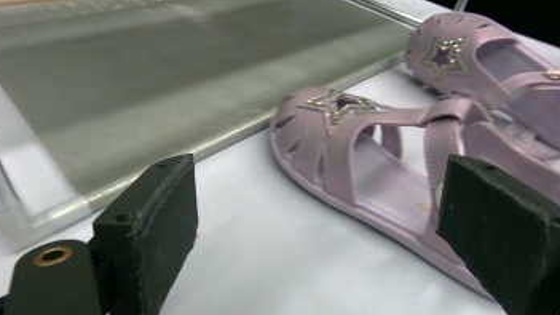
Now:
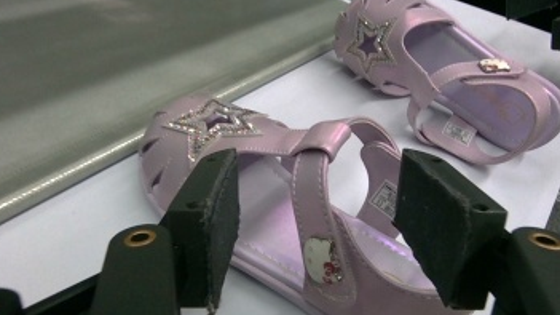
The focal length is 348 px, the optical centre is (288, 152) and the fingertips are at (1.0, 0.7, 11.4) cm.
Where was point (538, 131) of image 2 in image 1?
out of view
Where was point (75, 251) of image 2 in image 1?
[228, 199]
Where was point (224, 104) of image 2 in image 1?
[343, 93]
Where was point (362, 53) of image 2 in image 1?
[435, 64]
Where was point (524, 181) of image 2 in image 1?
out of view
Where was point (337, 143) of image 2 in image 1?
[464, 111]
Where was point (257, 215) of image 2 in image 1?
[370, 181]
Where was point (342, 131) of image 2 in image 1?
[466, 104]
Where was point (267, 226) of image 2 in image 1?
[380, 189]
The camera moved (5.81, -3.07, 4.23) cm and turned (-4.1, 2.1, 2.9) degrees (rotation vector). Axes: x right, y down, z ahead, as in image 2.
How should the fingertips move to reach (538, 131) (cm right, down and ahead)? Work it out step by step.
Same point in image 1: out of view, so can't triangulate
Depth ~ 20.1 cm
Right of the camera ~ 14.6 cm
Down from the camera ~ -1.2 cm
From the fingertips = (right, down, depth) - fingertips = (14.6, -1.2, 20.1) - (1.0, 0.7, 11.4) = (13.6, -1.9, 8.7) cm
Would closing now pinch that exact spot? no
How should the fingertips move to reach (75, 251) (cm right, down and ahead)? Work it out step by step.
Same point in image 1: (228, 199)
Lens distortion: small
Without the rotation = (228, 199) rotated by (4.1, -2.1, -2.9) degrees = (217, 177)
Disparity in x = 217 - 75 = 142 px
Pixels from centre = 217 - 288 = -71 px
Depth = (focal length * move right - pixels from centre * move ahead) / disparity = (348 * 5.81 - (-71) * 4.23) / 142 = (2021.88 - (-300.33)) / 142 = 2322.21 / 142 = 16.4 cm
Right of the camera = (x - centre x) * depth / focal length = (75 - 288) * 16.4 / 348 = -10.0 cm
Down from the camera = (y - centre y) * depth / focal length = (251 - 152) * 16.4 / 348 = 4.7 cm
From the fingertips = (right, down, depth) - fingertips = (-10.0, 4.7, 16.4) - (1.0, 0.7, 11.4) = (-11.0, 4.0, 5.0) cm
Would closing now pinch that exact spot? no
